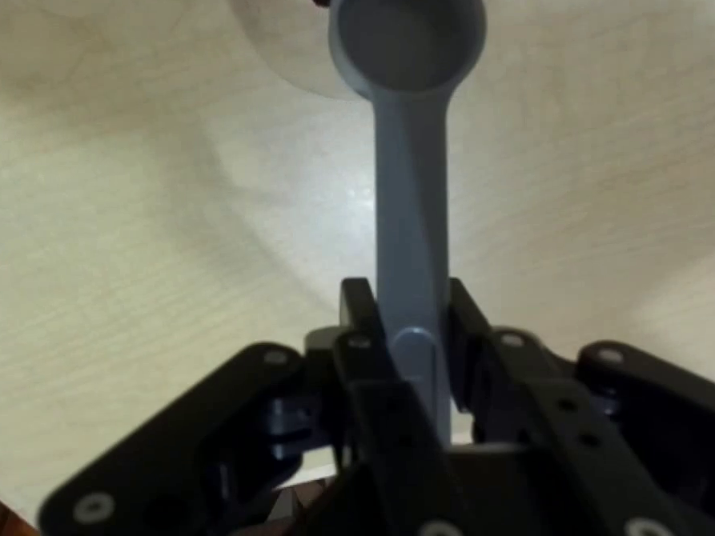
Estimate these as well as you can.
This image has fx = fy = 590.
Query: From where the camera sits, does the spot at (x=186, y=58) lie nearer than the spot at (x=14, y=226)? Answer yes or no.
Result: Yes.
Query: how far away is the spot at (x=604, y=268) from the camera in this shot
Answer in a sentence.
Result: I'd estimate 362 millimeters.
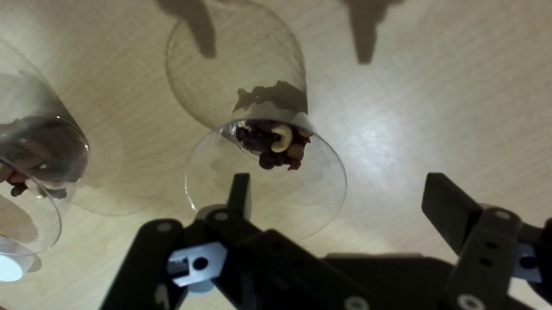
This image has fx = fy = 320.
Query: From where the camera sits, does the spot at (x=258, y=69) lie nearer than the spot at (x=144, y=251)? Answer yes or no.
Result: No.
Query: how far away is the spot at (x=414, y=139) from the camera in this shot
Answer in a sentence.
Result: I'd estimate 235 millimeters.
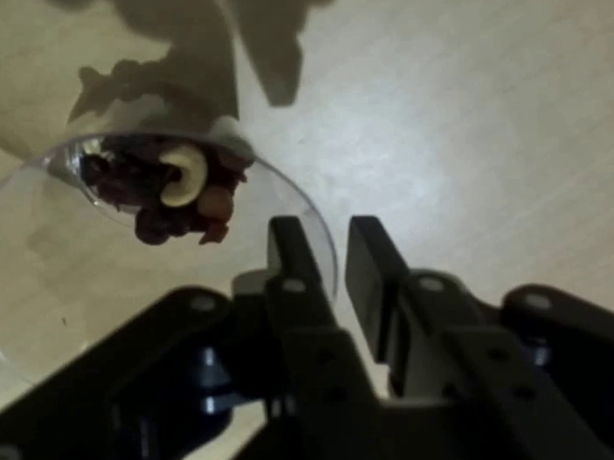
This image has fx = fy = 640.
Query: From where the camera sits, does the spot at (x=111, y=352) lie nearer than the spot at (x=520, y=145)? Answer yes or no.
Result: Yes.
Query: how far away is the spot at (x=60, y=382) from the camera in this shot
Answer in a sentence.
Result: I'd estimate 95 millimeters.
